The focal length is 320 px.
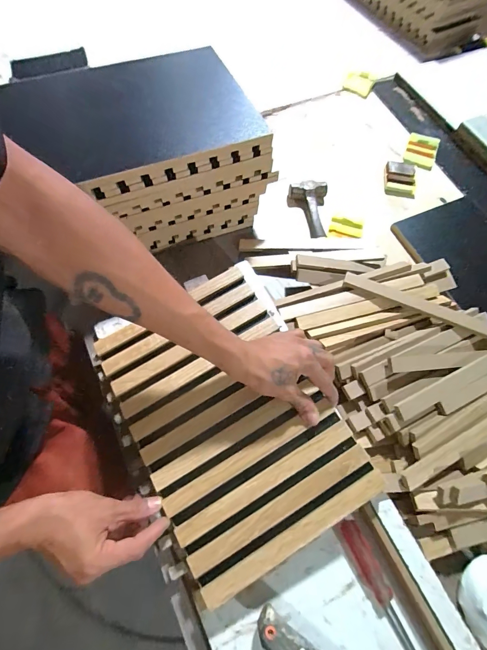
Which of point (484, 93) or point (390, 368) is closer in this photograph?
point (390, 368)

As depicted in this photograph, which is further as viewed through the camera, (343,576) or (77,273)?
(343,576)

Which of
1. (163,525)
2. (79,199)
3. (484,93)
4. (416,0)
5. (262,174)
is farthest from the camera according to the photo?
(484,93)

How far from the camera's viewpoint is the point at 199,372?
0.424m

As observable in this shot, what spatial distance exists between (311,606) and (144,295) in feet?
1.300

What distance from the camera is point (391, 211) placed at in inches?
25.51

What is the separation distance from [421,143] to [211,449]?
0.780 meters

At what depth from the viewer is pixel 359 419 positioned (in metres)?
0.431

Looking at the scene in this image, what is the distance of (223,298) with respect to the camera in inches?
18.30

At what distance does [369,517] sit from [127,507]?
282 mm

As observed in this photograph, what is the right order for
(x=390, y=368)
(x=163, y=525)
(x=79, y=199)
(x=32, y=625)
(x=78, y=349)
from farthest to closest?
(x=32, y=625) → (x=78, y=349) → (x=390, y=368) → (x=163, y=525) → (x=79, y=199)

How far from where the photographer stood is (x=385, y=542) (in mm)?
374

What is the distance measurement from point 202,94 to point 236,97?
0.059m

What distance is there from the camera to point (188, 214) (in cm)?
51.6

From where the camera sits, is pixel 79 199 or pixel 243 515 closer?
pixel 79 199

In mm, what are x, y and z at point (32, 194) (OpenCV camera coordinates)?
(-154, -95, 231)

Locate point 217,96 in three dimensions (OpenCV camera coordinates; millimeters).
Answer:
(-40, -346, 480)

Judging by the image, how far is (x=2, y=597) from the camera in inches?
53.40

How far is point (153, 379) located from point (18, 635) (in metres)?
1.693

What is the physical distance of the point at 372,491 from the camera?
363mm

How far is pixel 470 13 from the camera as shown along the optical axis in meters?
0.867

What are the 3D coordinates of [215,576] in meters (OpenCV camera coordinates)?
(-0.030, 0.272, 0.346)

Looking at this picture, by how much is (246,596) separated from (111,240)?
0.414 m
